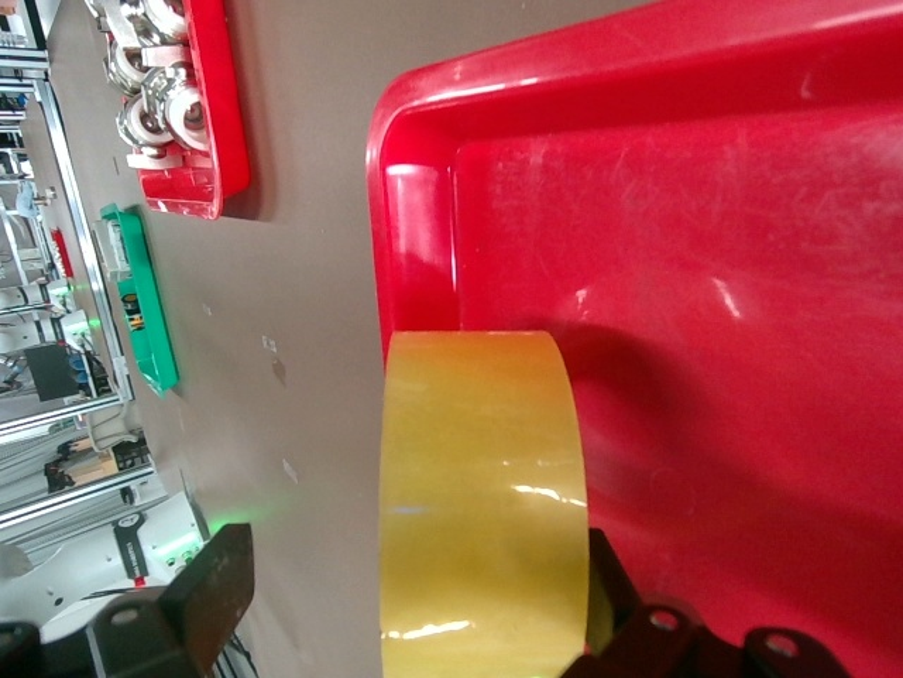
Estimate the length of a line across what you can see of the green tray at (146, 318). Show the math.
Real size ≈ 30.8 cm
Edge pixels: (119, 210), (163, 394)
Size in pixels = √((163 - 119)² + (394 - 210)²) = 189 px
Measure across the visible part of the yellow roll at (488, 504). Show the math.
Real size ≈ 4.8 cm
Edge pixels: (381, 504), (586, 504)
Size in pixels = 586 - 381 = 205 px
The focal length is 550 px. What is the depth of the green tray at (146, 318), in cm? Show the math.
Distance = focal length · real size / size in pixels = 550 · 30.8 / 189 = 89.6 cm
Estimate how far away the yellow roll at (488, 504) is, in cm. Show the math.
Distance = focal length · real size / size in pixels = 550 · 4.8 / 205 = 12.9 cm
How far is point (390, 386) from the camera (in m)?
0.147
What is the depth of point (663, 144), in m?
0.154
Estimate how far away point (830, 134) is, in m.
0.122
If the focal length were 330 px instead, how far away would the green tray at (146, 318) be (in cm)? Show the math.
Distance = focal length · real size / size in pixels = 330 · 30.8 / 189 = 53.8 cm
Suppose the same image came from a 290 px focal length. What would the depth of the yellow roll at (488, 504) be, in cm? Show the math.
Distance = focal length · real size / size in pixels = 290 · 4.8 / 205 = 6.8 cm
